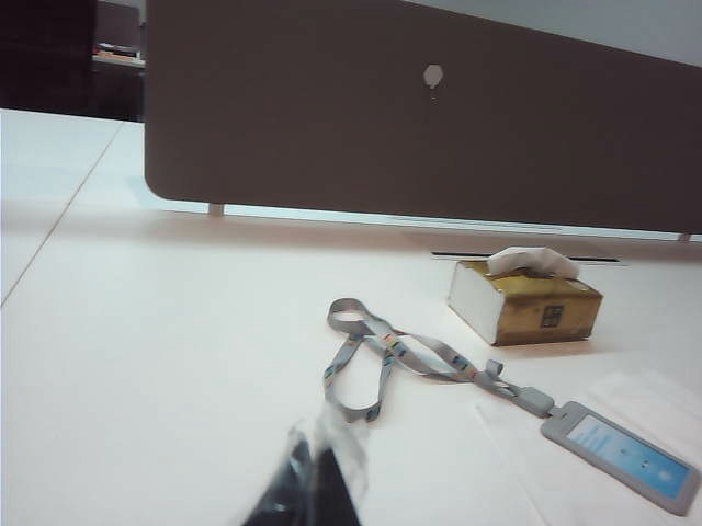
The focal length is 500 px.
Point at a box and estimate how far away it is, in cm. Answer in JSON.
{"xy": [528, 309], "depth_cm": 52.9}
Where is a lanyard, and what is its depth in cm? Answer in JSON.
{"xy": [384, 356], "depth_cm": 47.0}
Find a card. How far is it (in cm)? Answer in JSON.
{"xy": [621, 457], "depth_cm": 39.1}
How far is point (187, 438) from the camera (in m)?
0.344
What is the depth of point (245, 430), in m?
0.359
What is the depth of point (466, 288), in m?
0.573
